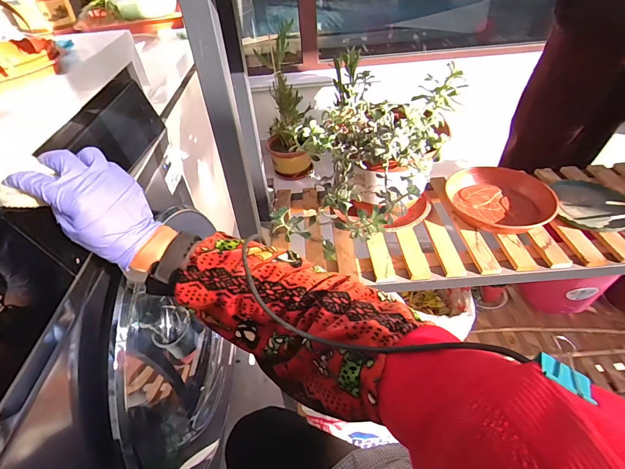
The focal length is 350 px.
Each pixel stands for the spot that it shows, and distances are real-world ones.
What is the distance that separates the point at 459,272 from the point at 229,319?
353 mm

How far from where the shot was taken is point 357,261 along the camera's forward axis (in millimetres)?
552

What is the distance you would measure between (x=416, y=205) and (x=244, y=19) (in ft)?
7.578

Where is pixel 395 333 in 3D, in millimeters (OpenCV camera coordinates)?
(71, 84, 295)

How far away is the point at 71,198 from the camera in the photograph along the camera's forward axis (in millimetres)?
341

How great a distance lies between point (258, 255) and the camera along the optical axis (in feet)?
1.278

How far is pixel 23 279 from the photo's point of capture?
396 millimetres

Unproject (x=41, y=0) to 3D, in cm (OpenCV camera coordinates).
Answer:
(-80.2, -69.3, 102.8)

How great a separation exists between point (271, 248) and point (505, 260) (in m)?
0.377

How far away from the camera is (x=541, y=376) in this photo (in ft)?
0.679

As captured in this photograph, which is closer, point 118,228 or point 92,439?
point 118,228

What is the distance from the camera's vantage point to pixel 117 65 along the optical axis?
0.589 meters

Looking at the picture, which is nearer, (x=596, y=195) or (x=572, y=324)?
(x=596, y=195)

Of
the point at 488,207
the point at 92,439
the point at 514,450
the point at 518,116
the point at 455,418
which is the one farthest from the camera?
the point at 518,116

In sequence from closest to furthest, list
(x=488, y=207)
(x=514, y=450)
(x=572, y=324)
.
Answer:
(x=514, y=450)
(x=488, y=207)
(x=572, y=324)

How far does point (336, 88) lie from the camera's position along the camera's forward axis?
5.502 ft

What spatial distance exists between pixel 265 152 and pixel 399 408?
1.754 metres

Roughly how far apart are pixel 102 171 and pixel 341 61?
1436 millimetres

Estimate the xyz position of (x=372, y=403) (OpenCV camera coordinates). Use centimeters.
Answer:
(4.9, 13.8, 28.4)

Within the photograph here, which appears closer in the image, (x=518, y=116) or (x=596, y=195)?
(x=596, y=195)

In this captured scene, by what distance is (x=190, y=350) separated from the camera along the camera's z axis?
0.792 metres

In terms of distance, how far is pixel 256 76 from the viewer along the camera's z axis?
1637mm

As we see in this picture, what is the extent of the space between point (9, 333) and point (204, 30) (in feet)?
1.377
